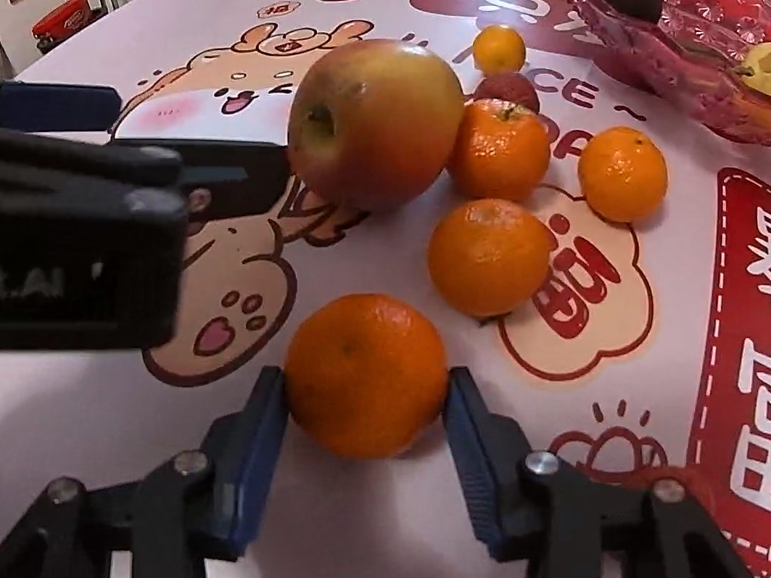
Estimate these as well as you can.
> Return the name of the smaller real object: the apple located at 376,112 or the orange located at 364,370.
orange
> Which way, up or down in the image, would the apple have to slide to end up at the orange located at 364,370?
down
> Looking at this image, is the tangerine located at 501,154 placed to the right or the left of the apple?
right
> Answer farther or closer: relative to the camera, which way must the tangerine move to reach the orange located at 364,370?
closer
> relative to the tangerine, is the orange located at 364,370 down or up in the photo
down
